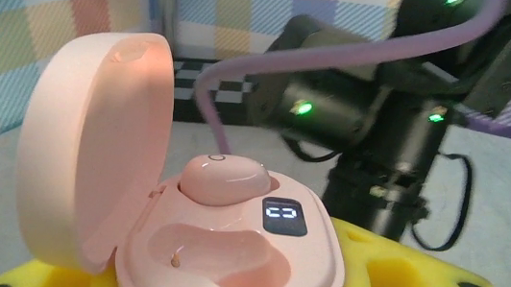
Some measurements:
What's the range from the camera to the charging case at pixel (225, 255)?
about 6.6 cm

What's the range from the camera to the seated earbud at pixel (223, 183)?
about 8.0 cm

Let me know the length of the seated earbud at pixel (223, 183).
about 2.1 cm

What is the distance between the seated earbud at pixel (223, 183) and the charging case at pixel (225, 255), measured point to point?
about 1.7 cm

